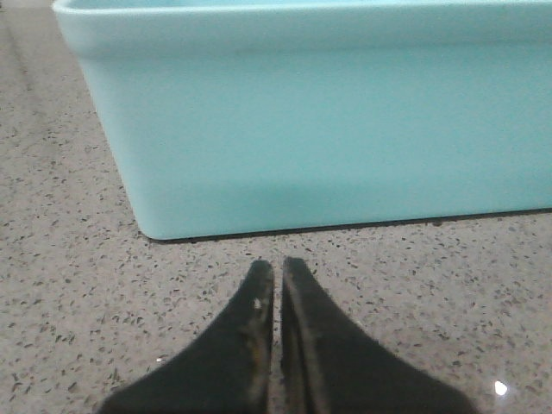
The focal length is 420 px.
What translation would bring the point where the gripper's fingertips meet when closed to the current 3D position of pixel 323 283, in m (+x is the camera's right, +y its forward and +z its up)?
(0.020, 0.061, -0.006)

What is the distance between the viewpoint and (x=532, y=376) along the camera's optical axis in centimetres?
14.6

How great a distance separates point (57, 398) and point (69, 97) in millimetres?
251

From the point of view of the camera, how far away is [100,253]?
0.618 ft

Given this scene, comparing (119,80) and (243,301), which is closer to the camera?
(243,301)

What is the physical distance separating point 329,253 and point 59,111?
0.227m

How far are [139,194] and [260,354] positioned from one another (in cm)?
12.2

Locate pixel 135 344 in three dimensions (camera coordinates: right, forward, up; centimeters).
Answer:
(-5.0, 15.2, -5.5)

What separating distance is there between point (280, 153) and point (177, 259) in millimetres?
66

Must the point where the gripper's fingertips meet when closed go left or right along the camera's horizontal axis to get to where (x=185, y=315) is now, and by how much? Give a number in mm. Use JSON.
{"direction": "left", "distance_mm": 34}

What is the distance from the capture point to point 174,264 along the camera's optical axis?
7.23 inches

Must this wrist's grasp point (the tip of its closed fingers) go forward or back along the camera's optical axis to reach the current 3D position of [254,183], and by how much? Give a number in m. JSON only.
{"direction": "forward", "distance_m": 0.059}

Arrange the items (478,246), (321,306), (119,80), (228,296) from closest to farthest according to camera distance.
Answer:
(321,306), (119,80), (228,296), (478,246)

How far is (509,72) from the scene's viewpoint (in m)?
0.160

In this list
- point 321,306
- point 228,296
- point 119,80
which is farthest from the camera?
point 228,296

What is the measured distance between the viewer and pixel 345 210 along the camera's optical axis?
194 millimetres

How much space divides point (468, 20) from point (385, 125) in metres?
0.045

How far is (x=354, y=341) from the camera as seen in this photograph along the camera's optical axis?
2.82 inches

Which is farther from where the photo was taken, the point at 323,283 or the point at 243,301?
the point at 323,283

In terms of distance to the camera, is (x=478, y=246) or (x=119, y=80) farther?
(x=478, y=246)

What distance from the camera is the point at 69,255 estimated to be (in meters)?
0.187

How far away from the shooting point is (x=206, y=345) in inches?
2.76

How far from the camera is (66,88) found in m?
0.339

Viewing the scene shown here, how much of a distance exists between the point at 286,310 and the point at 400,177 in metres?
0.108

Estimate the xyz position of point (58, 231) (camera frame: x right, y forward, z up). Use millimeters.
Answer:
(-102, 200, -19)

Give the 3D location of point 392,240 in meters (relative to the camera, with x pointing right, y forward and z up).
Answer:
(0.054, 0.199, -0.024)

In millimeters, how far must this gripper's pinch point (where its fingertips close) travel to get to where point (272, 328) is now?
23
